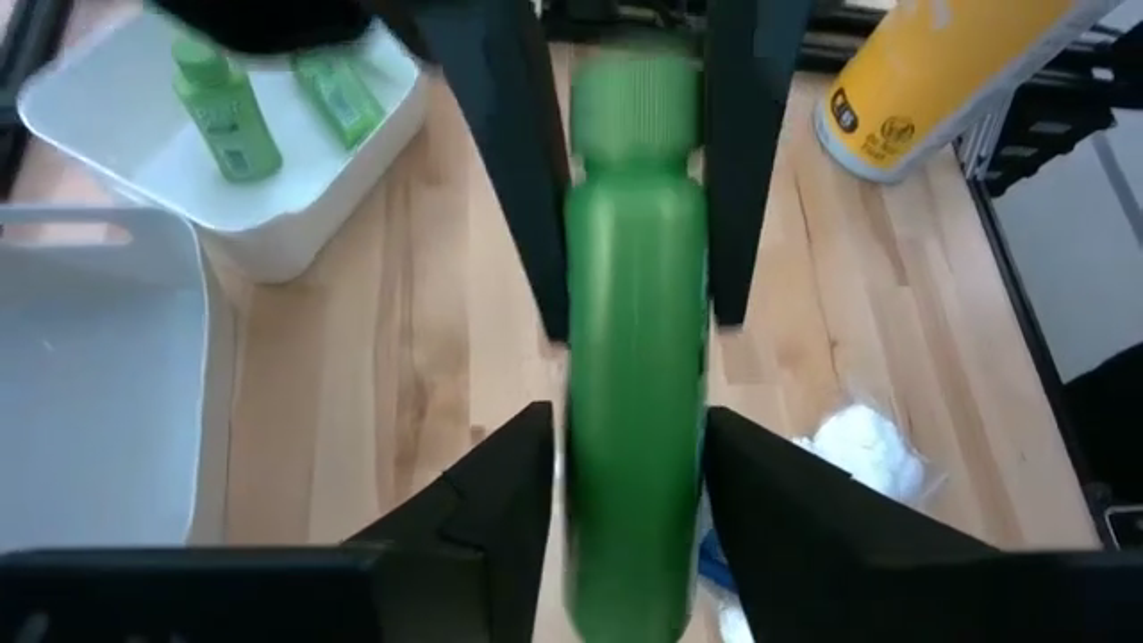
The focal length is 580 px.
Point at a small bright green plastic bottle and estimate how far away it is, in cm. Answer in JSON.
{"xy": [211, 83], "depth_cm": 30.2}
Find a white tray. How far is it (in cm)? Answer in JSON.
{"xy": [116, 322], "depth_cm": 33.0}
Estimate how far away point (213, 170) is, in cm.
37.9
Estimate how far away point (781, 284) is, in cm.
44.0
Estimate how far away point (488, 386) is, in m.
0.366
